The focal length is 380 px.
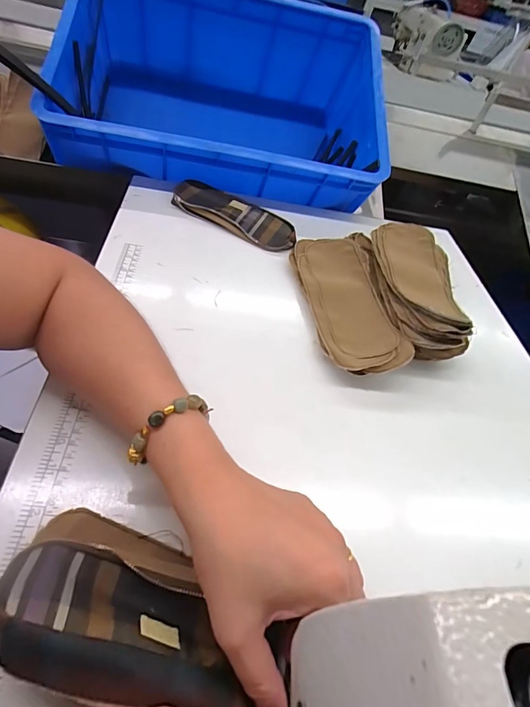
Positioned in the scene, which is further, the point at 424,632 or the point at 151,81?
the point at 151,81

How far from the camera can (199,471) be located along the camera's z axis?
242mm

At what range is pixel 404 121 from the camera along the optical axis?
0.876 meters

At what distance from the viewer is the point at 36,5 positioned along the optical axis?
0.614 metres

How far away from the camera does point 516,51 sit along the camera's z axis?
4.624 feet

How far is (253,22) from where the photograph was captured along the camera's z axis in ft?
2.006

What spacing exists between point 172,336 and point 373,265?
29.0cm

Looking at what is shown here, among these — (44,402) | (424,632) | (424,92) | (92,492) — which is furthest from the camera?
(424,92)

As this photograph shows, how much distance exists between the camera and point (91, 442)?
1.000ft

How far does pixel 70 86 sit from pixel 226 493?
25.73 inches

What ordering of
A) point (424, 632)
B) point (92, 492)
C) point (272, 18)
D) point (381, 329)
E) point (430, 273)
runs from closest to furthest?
point (424, 632)
point (92, 492)
point (381, 329)
point (430, 273)
point (272, 18)

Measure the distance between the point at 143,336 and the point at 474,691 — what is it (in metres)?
0.258

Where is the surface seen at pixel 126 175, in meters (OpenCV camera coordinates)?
(-0.222, -0.285, 0.558)

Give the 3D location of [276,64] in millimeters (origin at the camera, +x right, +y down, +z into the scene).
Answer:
(23, -604, 723)

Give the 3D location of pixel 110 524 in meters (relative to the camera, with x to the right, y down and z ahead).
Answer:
(-0.108, 0.116, 0.273)

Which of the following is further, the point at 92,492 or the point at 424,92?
the point at 424,92

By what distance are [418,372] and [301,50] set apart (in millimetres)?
675

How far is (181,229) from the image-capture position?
496mm

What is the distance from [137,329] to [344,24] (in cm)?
71.7

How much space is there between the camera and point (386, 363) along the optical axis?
39.6cm

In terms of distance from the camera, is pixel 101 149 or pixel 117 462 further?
pixel 101 149

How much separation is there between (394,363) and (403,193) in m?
1.605

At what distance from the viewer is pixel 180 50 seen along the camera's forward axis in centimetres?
69.2
